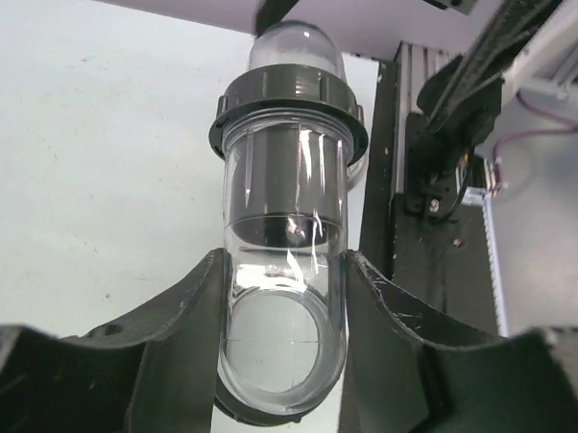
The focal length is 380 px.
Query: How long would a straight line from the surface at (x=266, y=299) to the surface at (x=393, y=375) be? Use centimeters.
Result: 5.4 cm
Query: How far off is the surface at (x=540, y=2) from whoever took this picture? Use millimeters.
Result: 168 mm
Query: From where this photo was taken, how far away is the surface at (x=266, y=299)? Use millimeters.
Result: 119 mm
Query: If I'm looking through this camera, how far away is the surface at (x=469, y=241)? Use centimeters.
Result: 44.9 cm
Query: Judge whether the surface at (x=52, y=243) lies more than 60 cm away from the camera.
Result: no
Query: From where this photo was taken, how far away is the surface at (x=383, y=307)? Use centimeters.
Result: 9.4 cm
